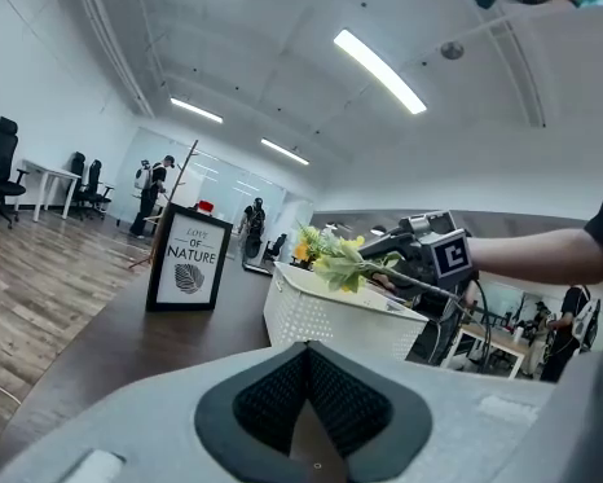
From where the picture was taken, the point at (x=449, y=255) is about 0.7 feet away.
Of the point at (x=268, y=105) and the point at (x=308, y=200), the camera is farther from the point at (x=308, y=200).
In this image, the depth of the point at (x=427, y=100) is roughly 7.4 feet.
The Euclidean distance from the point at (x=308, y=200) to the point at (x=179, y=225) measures 17.8 feet.
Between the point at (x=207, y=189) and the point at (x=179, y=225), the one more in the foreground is the point at (x=179, y=225).
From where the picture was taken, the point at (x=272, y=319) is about 1.3 feet away.
